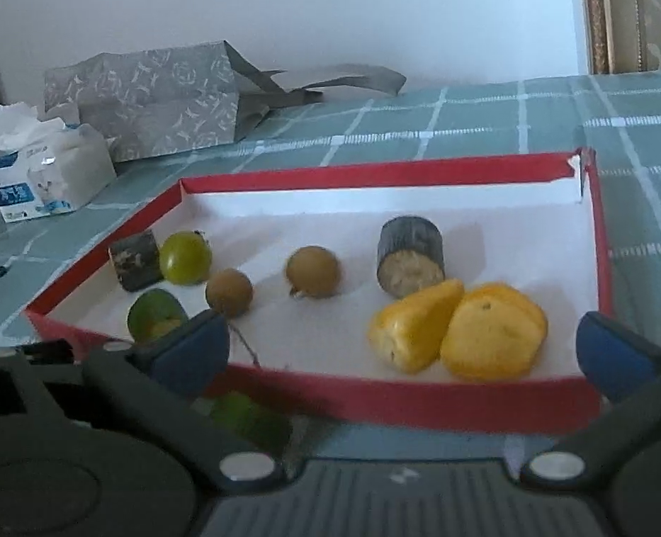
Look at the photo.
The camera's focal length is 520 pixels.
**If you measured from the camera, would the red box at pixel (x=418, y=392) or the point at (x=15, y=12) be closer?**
the red box at pixel (x=418, y=392)

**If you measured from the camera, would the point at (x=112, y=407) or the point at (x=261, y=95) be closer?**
the point at (x=112, y=407)

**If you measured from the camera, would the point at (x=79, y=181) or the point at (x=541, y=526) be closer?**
the point at (x=541, y=526)

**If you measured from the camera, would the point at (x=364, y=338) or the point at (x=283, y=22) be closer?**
the point at (x=364, y=338)

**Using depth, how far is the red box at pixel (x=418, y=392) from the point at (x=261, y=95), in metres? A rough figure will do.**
approximately 0.52 meters

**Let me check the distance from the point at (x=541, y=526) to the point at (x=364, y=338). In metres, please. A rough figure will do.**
approximately 0.22 meters

